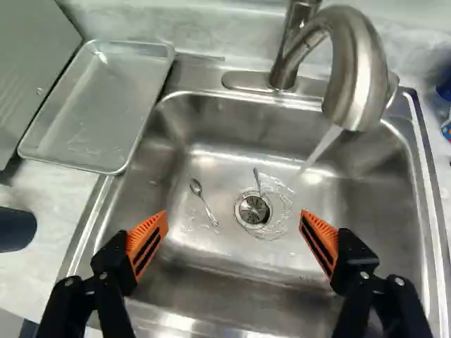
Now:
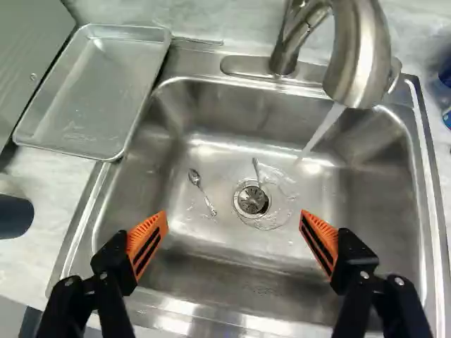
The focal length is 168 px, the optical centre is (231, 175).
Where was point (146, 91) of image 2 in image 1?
[150, 105]
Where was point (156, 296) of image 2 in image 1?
[156, 310]
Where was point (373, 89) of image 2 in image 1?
[370, 112]
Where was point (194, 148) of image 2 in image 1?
[195, 158]
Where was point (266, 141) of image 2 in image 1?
[267, 151]
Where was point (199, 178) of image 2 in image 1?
[200, 188]
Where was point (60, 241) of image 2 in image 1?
[62, 253]
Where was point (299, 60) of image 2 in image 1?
[299, 75]
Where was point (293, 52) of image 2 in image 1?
[292, 69]
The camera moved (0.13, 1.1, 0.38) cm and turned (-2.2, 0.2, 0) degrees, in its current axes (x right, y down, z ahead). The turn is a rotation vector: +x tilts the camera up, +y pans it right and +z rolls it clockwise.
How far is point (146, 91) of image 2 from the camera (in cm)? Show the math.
Match in image 1: (150, 105)
Lens distortion: small
Without the rotation = (150, 105) rotated by (2.2, -0.2, 0) degrees = (148, 97)
Disparity in y = 97 − 91 = 6 px, too small to triangulate
Depth by eye ≈ 31.8 cm
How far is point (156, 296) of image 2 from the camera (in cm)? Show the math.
Match in image 1: (156, 310)
Lens distortion: small
Without the rotation = (156, 310) rotated by (2.2, -0.2, 0) degrees = (158, 300)
Disparity in y = 300 − 296 = 4 px, too small to triangulate
Depth by eye ≈ 24.9 cm
